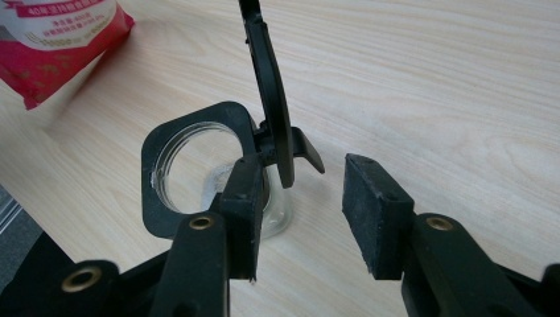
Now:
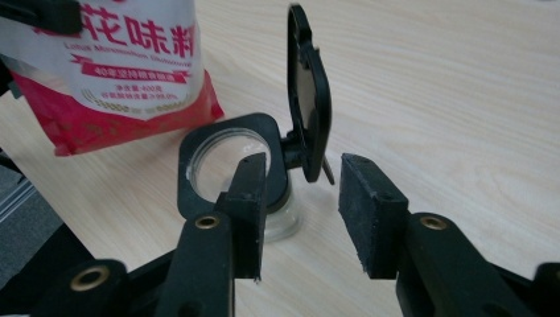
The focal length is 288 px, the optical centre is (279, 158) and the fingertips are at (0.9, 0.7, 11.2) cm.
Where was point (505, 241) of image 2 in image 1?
[521, 221]
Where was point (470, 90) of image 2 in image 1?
[477, 47]
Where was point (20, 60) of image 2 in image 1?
out of view
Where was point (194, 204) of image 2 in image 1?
[160, 216]
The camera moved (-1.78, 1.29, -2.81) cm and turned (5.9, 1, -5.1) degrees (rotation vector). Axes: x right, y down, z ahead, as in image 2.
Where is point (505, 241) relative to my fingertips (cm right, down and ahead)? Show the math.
Same point in image 1: (521, 221)
Lens distortion: small
With the camera's turn undone = (521, 221) rotated by (-5.9, -1, 5.1) degrees = (512, 273)
Shift in y = 273 - 241 = 32 px
Pixels from centre = 273 - 158 = 115 px
Depth = (focal length × move down - pixels from centre × move ahead) / shift = (288 × 1.29 - 115 × (-2.81)) / 32 = (371.52 - (-323.15)) / 32 = 694.67 / 32 = 21.7 cm
Right of the camera ≈ 17.2 cm
Down from the camera ≈ 6.3 cm
Offset = (right, down, depth) - fingertips = (17.2, 6.3, 21.7) - (0.9, 0.7, 11.2) = (16.3, 5.6, 10.5) cm
Between the fingers? no
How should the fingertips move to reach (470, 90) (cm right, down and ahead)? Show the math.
Same point in image 1: (477, 47)
Lens distortion: small
With the camera's turn undone = (477, 47) rotated by (-5.9, -1, 5.1) degrees = (471, 98)
Shift in y = 98 - 90 = 8 px, too small to triangulate
Estimated depth ≈ 27.8 cm
Right of the camera ≈ 18.7 cm
Down from the camera ≈ -6.6 cm
Offset = (right, down, depth) - fingertips = (18.7, -6.6, 27.8) - (0.9, 0.7, 11.2) = (17.8, -7.3, 16.6) cm
Between the fingers? no
